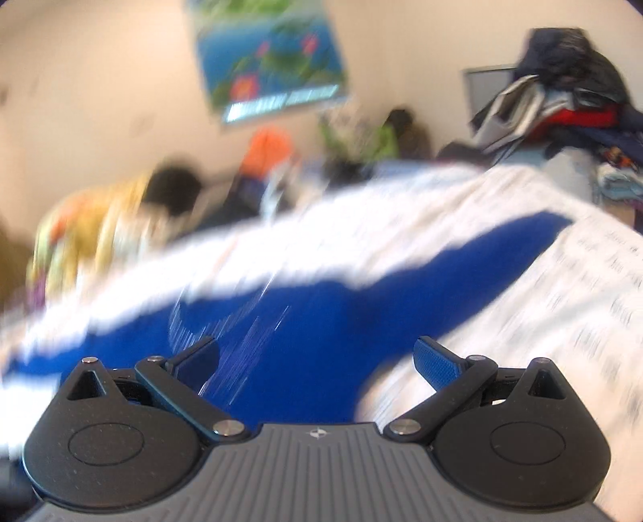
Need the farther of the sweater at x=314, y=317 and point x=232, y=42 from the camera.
point x=232, y=42

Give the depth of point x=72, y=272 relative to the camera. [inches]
29.0in

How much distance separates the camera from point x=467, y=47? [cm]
154.1cm

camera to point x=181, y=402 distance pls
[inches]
2.5in

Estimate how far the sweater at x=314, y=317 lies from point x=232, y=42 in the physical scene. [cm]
242.3cm

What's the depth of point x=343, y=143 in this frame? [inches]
86.9in

